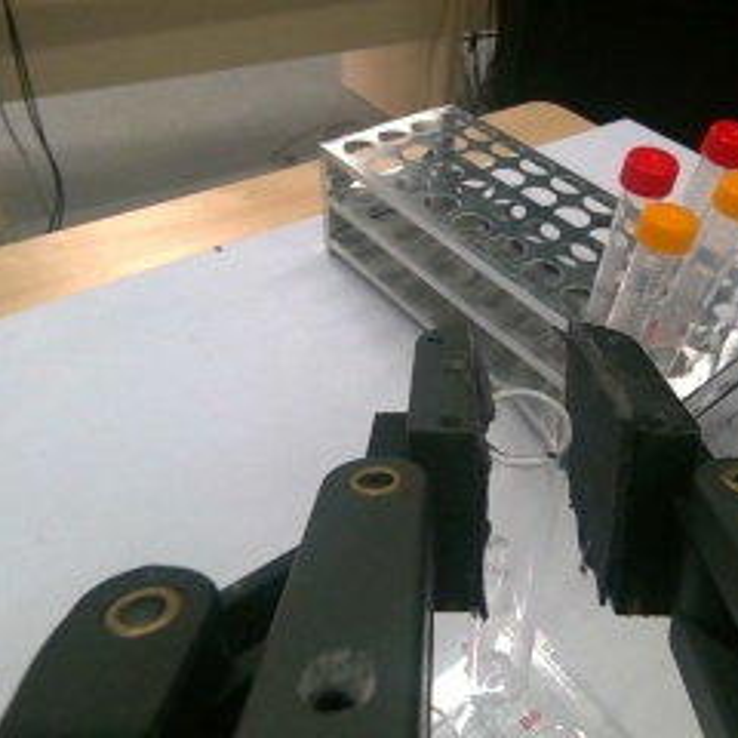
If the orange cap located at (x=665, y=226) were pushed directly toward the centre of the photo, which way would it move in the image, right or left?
left

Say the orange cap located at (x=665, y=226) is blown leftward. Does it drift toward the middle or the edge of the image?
the middle

